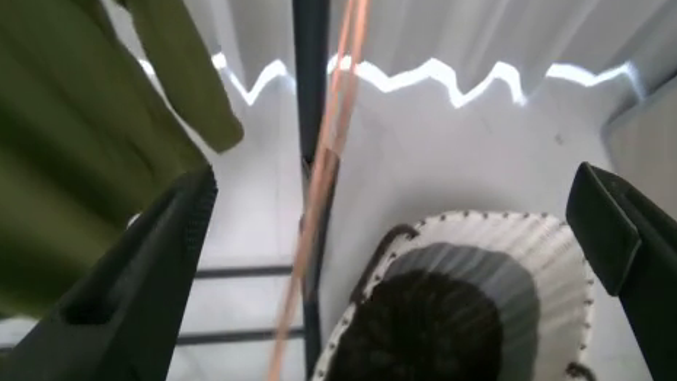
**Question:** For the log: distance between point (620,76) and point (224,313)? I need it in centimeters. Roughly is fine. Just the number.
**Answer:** 134

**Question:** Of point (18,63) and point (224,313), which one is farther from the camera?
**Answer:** point (224,313)

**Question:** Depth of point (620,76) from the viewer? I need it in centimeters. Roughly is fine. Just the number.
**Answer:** 140

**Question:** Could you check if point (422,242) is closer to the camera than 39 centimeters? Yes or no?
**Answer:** no

